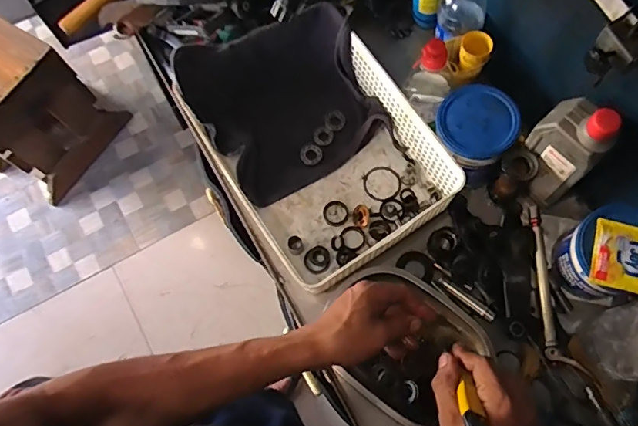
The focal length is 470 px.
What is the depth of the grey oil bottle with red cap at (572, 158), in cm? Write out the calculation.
Endpoints: (618, 112), (531, 199)
True size ≈ 14.9 cm
Size in the image = √((618 - 531)² + (199 - 112)²) = 123 px
Depth = focal length × true size / size in the image = 470 × 14.9 / 123 = 56.9 cm
